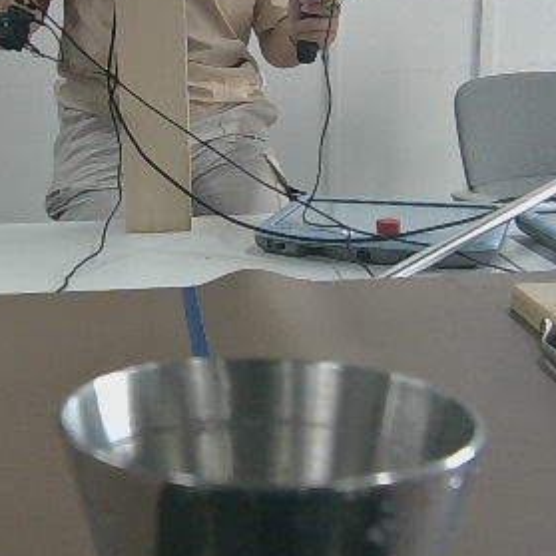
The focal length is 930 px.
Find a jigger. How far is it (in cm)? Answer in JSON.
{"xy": [268, 549], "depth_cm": 19.1}
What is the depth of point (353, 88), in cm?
262.6
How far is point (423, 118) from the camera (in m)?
2.659
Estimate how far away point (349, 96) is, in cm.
263.2
